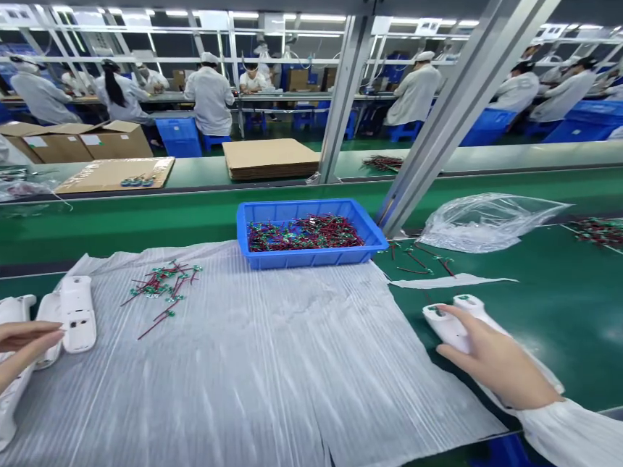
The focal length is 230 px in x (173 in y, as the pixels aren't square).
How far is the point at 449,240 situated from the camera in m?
0.529

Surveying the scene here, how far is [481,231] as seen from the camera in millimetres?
531

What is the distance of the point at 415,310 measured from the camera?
0.373m

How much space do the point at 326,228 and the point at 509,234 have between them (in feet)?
1.069

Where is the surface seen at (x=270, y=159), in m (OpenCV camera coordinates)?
(-0.143, -0.335, 0.776)

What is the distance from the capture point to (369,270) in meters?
0.430

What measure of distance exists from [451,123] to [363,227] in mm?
226

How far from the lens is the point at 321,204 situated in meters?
0.494

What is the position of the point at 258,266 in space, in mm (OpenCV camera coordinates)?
(-95, 78, 393)

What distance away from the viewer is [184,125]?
91.23 inches

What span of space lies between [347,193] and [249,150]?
1.322 ft

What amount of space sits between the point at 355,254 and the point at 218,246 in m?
0.251

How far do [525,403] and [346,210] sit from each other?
1.327ft

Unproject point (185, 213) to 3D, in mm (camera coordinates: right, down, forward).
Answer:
(-487, -104, 812)

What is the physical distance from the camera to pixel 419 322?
35.8cm

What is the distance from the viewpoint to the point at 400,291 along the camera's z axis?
0.399m

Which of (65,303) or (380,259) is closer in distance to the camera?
(65,303)

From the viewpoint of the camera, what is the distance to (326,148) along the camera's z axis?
0.658 m

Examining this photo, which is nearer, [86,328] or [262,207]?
[86,328]

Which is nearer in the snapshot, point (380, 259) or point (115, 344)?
point (115, 344)

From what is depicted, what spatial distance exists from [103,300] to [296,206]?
1.330 ft
